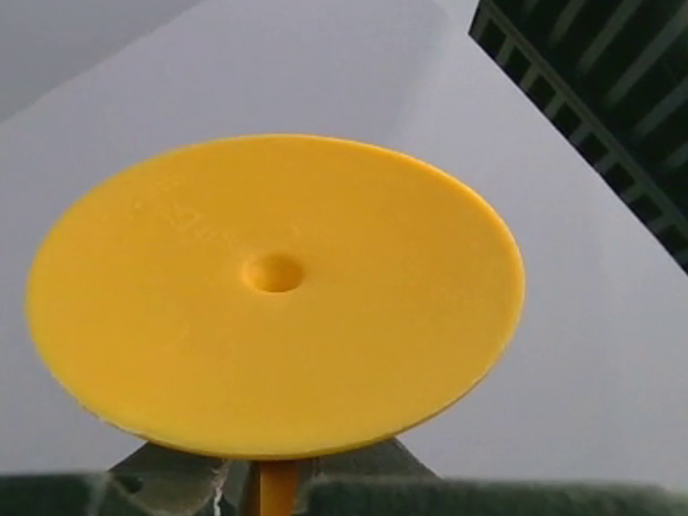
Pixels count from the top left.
The surface at (680, 182) and the surface at (226, 2) sit about 203.1 cm from each other.
From the viewpoint of this photo, the surface at (456, 446) is 68.9 cm away.
From the camera's viewpoint, the farther of the surface at (410, 58) and the surface at (658, 457) is the surface at (410, 58).
